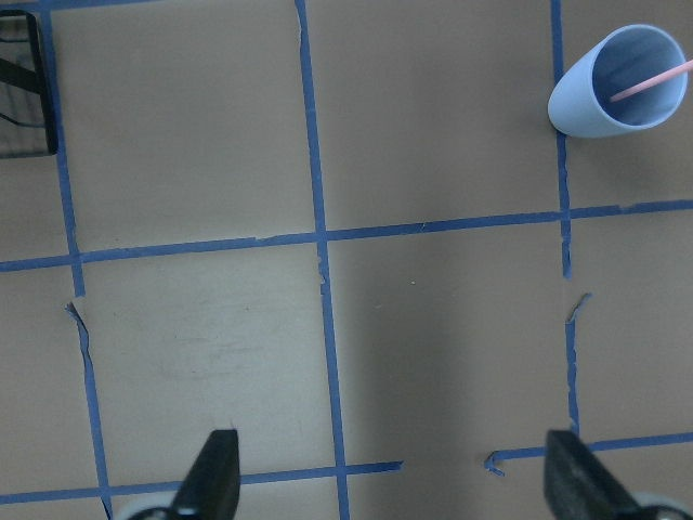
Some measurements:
[request] Is point [116, 259] more distant from the camera than 40 cm?
[reply] Yes
[request] Can you measure point [291, 50] to point [486, 401] in cm?
[reply] 39.6 cm
[request] Say how far point [255, 35] is from point [116, 259]. (in cm)
[reply] 25.5 cm
[request] Please tell me the depth of point [255, 35] as seen from the camera. (in cm)
[reply] 47.6 cm
